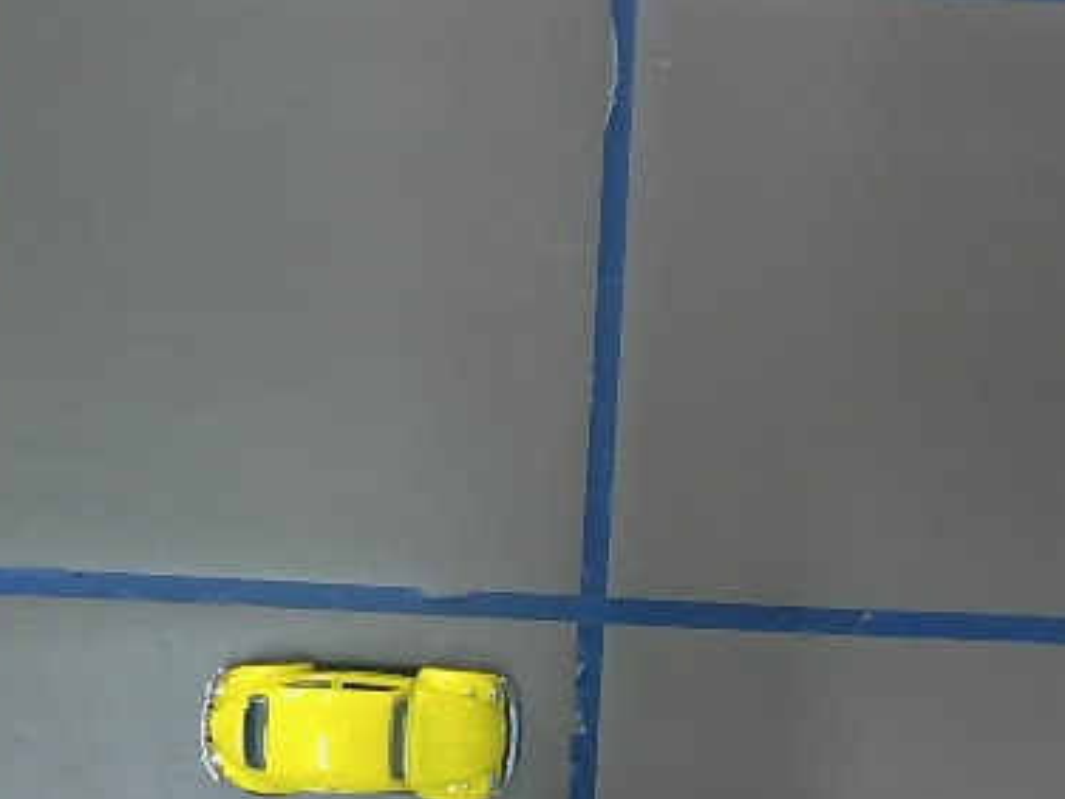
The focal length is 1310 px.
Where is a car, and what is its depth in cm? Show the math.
Pixel: (287, 726)
Edge pixels: (201, 723), (516, 738)
Apparent size = √((516 - 201)² + (738 - 723)²) = 315 px
True size ≈ 11.6 cm
Depth = focal length × true size / apparent size = 1310 × 11.6 / 315 = 48.2 cm
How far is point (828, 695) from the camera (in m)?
0.488
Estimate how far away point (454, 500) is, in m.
0.491
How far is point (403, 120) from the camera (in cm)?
48.8
